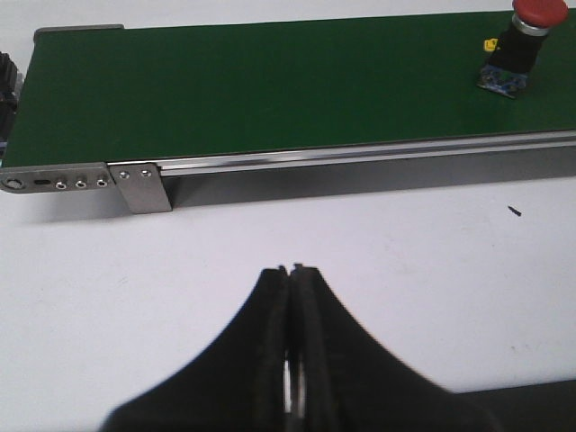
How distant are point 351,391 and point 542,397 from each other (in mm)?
319

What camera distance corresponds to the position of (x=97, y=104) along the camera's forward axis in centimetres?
35.2

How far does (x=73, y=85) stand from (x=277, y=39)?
178 millimetres

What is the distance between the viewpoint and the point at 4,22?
506 mm

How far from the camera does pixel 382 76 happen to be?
0.380 meters

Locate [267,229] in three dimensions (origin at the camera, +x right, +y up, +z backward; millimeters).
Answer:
(-18, -28, -376)

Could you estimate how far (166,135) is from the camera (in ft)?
1.108

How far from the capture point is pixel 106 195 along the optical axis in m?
0.387

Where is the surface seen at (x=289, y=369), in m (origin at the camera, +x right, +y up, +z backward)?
(0.000, -0.042, -0.107)

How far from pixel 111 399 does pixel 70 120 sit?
0.675ft

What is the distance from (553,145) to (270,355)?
0.365 meters

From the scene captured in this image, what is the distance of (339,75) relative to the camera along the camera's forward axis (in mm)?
379

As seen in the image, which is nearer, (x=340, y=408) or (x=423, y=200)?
(x=340, y=408)

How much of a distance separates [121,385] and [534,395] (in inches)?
11.34

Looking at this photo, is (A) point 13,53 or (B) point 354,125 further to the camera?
(A) point 13,53

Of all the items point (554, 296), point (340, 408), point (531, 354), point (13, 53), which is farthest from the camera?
point (13, 53)

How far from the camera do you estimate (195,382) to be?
2.63 inches

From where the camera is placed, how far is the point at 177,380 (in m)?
0.067

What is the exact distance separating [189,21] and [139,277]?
0.318m

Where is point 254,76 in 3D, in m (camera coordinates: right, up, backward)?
(-0.029, 0.101, -0.375)

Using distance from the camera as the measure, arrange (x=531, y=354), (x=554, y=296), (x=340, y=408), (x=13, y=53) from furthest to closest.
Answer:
(x=13, y=53) → (x=554, y=296) → (x=531, y=354) → (x=340, y=408)

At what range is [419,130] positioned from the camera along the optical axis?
13.70 inches

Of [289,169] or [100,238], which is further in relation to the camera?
[289,169]
